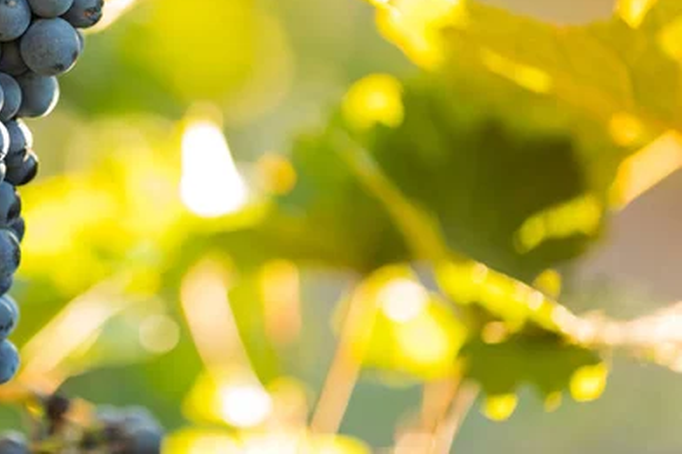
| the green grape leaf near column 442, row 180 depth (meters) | 0.747 |
